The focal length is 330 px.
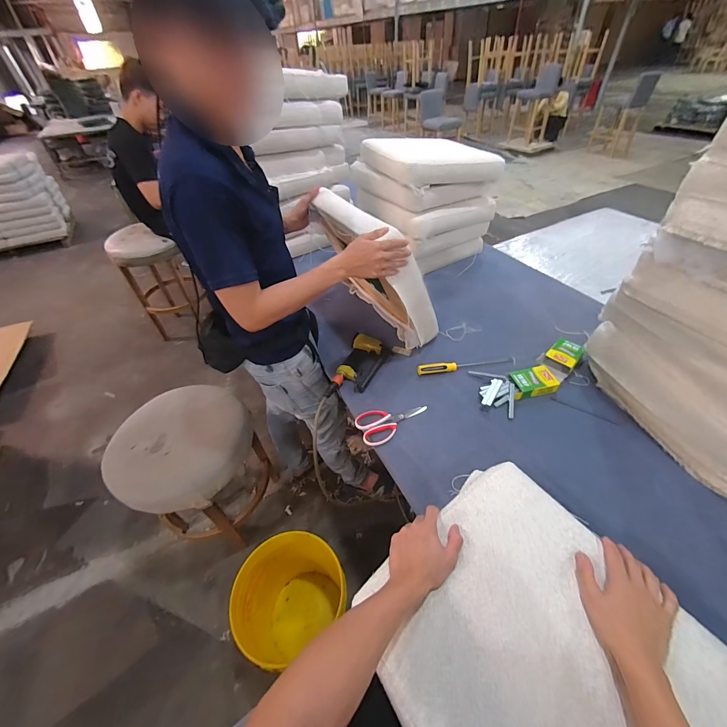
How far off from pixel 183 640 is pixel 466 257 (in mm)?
1954

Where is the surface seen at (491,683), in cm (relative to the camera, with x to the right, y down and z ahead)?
(17.6, 43.8, 44.9)

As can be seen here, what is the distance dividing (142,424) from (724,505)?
1.56 m

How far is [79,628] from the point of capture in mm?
1251

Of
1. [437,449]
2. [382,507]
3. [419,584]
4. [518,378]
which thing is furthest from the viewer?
[382,507]

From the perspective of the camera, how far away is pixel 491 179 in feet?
4.23

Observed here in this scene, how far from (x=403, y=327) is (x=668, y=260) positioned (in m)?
0.66

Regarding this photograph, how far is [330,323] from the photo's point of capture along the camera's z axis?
1197 mm

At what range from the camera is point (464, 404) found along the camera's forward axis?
0.90m

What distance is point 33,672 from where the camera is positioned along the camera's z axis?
1.17 metres

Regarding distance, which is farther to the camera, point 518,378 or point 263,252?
point 518,378

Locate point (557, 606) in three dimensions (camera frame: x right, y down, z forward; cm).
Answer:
(29.8, 37.2, 50.3)

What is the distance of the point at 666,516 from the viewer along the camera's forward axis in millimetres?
658

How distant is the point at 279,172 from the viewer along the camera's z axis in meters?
1.41

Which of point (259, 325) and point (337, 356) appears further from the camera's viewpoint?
point (337, 356)

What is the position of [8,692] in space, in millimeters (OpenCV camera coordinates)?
(-1225, 1134, 1132)

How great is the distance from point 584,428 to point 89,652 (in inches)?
72.94

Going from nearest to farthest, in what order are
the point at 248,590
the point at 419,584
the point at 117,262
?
1. the point at 419,584
2. the point at 248,590
3. the point at 117,262

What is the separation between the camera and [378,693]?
47.9 cm

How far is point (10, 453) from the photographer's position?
1836 millimetres

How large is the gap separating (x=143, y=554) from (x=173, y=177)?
1.57 meters

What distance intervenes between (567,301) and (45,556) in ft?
7.98

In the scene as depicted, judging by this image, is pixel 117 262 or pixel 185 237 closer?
pixel 185 237
